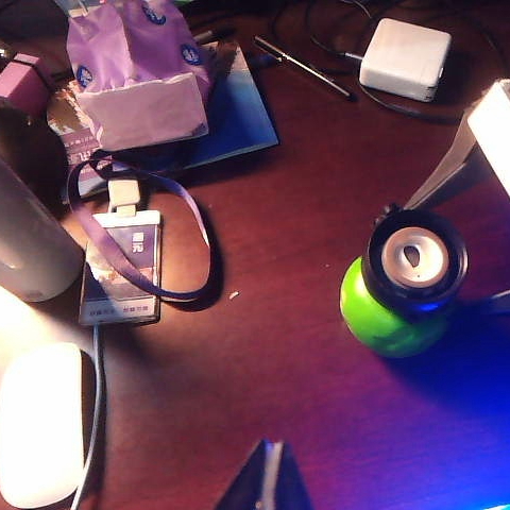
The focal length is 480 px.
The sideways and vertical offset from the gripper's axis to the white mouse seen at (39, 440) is 18.6 centimeters to the left and 19.6 centimeters down.
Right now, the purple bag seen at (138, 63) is 38.8 centimeters from the gripper tips.
